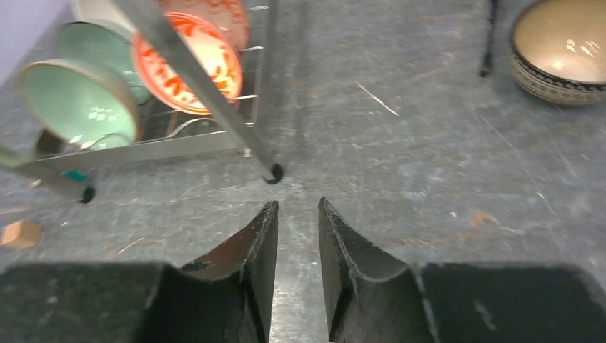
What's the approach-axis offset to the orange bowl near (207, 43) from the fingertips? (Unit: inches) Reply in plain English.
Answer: In the gripper's forward direction, the gap from the tips to the orange bowl near (207, 43) measures 10 in.
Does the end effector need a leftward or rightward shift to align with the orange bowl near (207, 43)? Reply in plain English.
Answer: The lateral correction needed for the orange bowl near (207, 43) is to the left.
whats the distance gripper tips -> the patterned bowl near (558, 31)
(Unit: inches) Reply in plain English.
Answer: Distance from the claw tips to the patterned bowl near (558, 31) is estimated at 12 in.
